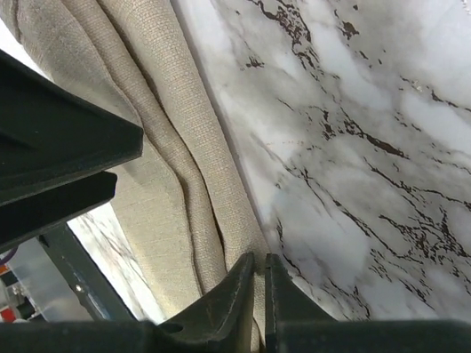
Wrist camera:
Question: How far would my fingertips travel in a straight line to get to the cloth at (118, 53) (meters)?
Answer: 0.100 m

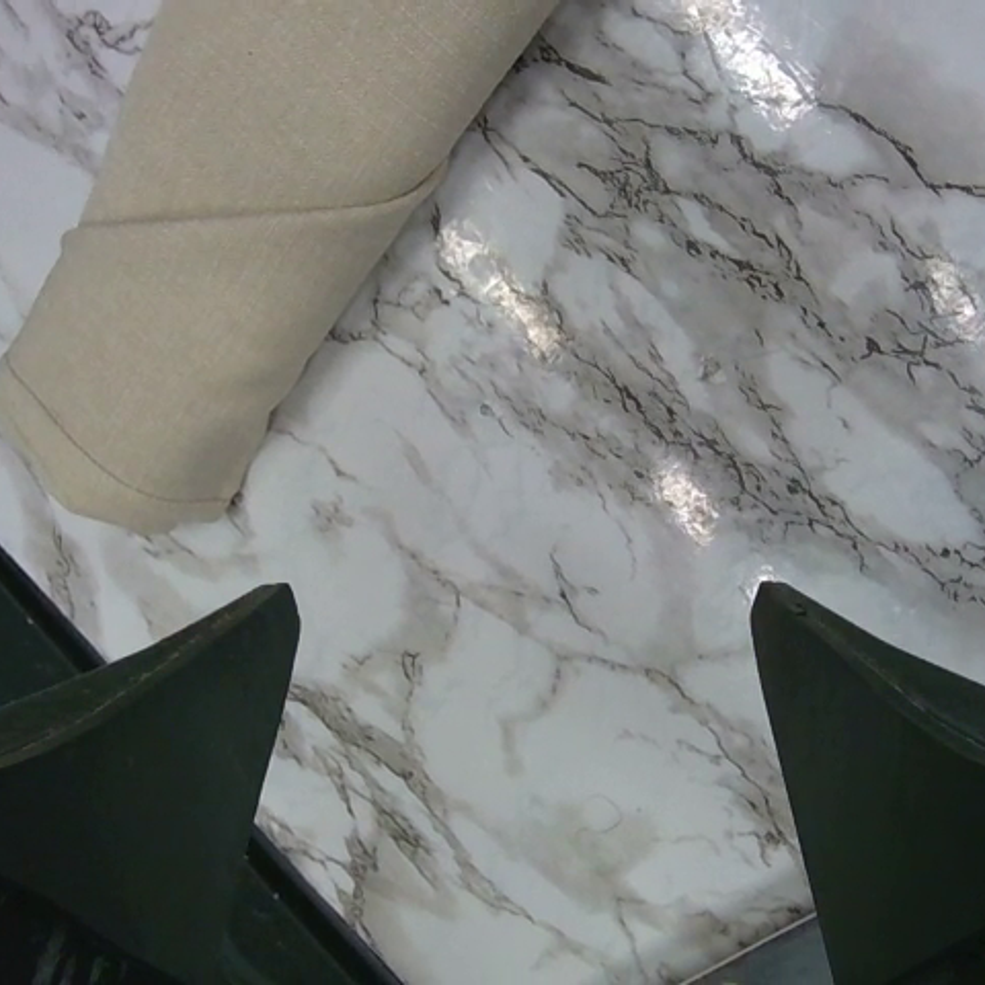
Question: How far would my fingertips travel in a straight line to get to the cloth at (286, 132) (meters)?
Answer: 0.150 m

